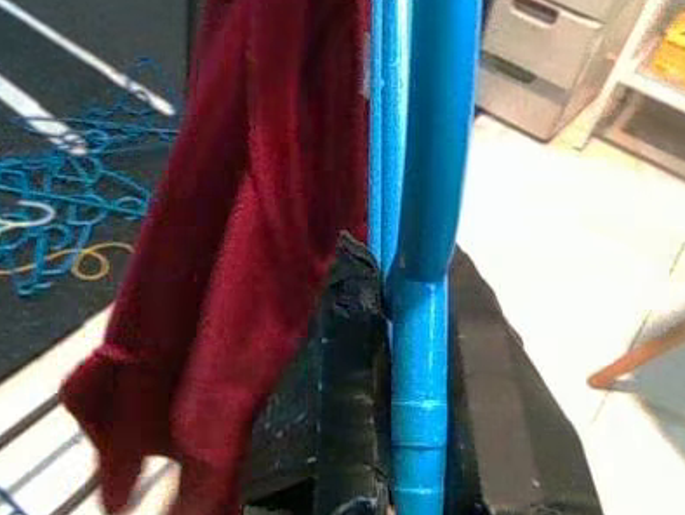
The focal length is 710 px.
| range to the spot at (569, 366) | 112.7 centimeters. |
| the spot at (82, 482) depth (from camera) | 83.8 centimeters. |
| farther of the spot at (13, 216) and the spot at (359, 315) | The spot at (13, 216). |
| the spot at (503, 395) observed depth | 7.2 centimeters. |
| the spot at (275, 449) camera distance | 7.5 centimeters. |
| the spot at (343, 397) distance from lens | 7.1 centimeters. |
